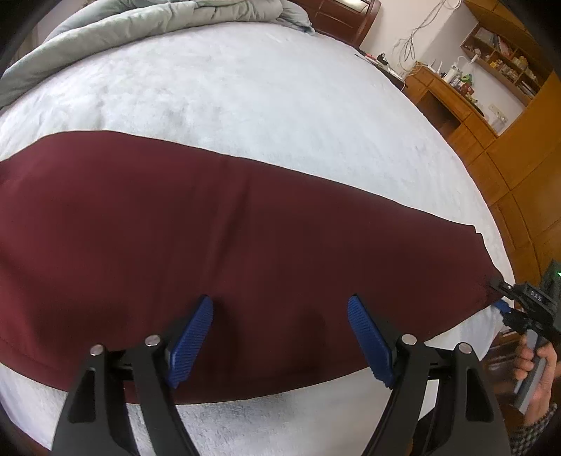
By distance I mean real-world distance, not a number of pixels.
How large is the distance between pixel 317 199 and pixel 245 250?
6.8 centimetres

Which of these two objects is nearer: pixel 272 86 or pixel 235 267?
pixel 235 267

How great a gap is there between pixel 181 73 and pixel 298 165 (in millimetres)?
262

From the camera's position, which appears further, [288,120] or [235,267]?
[288,120]

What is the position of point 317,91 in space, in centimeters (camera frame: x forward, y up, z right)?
(32.6, 27.3, 7.1)

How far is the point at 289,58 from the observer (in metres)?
0.422

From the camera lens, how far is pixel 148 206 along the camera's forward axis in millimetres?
109

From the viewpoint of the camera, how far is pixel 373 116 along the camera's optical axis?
339 millimetres

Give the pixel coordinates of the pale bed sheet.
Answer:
(245, 105)

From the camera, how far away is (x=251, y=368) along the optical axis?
9.4cm

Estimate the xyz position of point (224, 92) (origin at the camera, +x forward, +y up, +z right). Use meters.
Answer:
(0.229, 0.191, -0.072)

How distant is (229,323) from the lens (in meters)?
0.101

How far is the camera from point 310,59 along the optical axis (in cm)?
47.3

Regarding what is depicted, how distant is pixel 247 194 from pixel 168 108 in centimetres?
16.0

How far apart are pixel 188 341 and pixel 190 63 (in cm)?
42.7

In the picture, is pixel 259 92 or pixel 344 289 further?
pixel 259 92

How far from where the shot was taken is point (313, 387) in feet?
0.333

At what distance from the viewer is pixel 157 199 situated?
0.112 m
